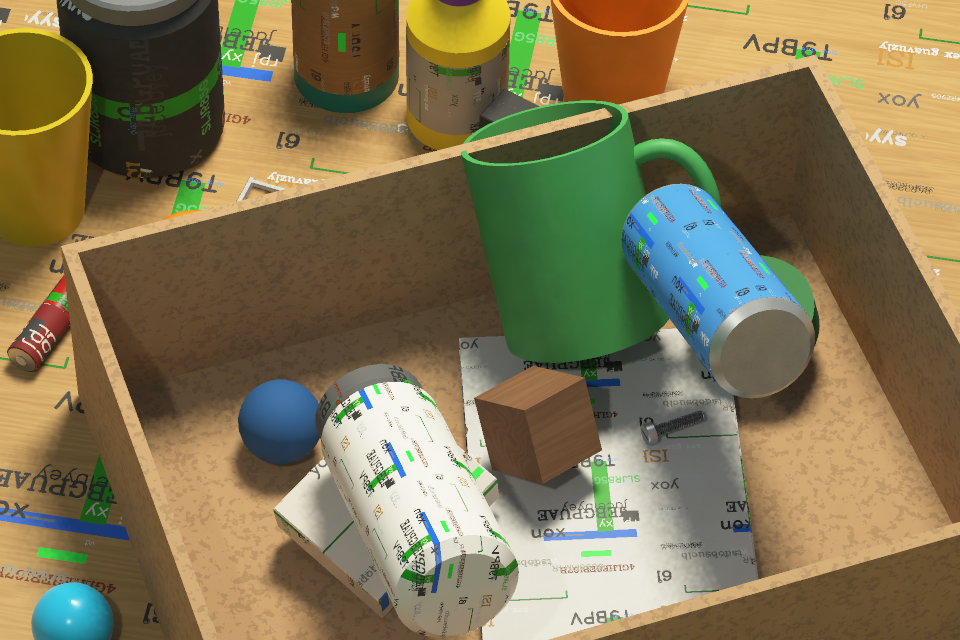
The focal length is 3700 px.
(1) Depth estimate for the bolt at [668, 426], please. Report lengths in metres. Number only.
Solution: 1.87
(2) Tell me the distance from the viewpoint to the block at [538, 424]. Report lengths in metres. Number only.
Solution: 1.81
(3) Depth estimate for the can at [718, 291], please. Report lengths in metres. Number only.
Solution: 1.74
